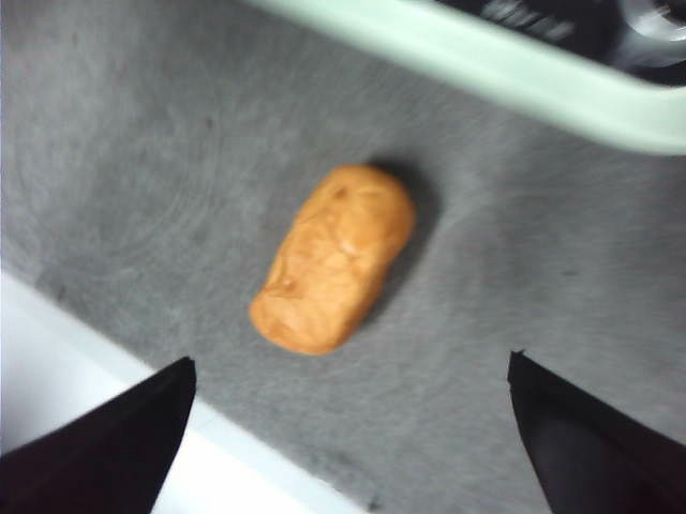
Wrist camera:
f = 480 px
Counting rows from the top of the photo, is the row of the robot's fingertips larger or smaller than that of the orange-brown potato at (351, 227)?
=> larger
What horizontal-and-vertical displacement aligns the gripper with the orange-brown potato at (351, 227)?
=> left 0.1cm; up 1.1cm
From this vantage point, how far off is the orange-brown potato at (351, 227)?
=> ~19.8cm
